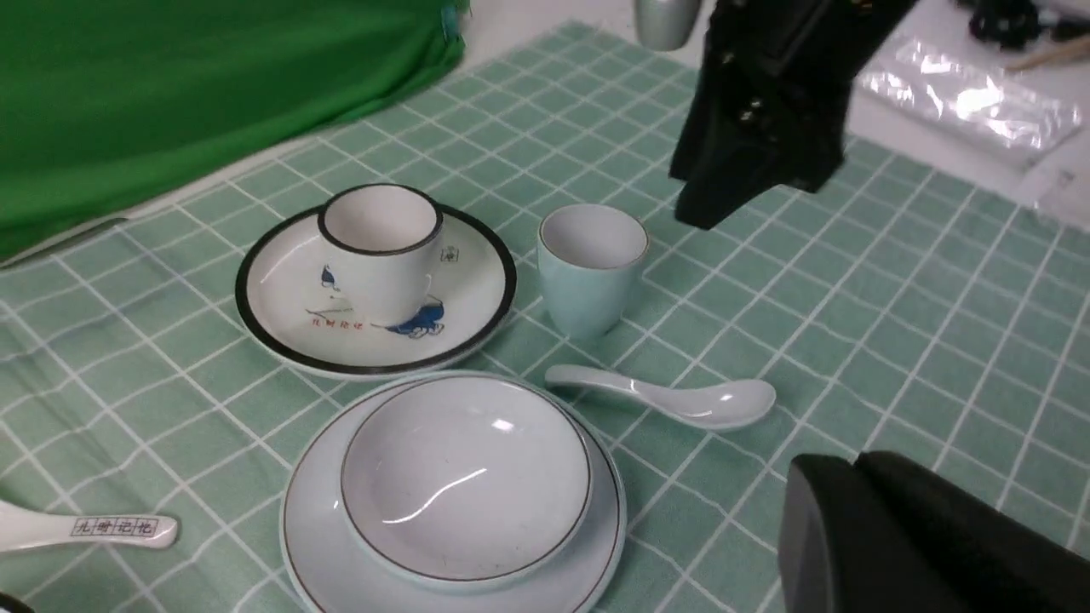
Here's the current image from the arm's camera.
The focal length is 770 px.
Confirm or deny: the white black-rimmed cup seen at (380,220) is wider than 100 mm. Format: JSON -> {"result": false}
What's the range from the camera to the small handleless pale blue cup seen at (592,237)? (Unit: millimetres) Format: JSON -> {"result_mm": 533}
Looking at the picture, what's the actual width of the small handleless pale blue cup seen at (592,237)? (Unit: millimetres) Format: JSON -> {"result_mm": 67}
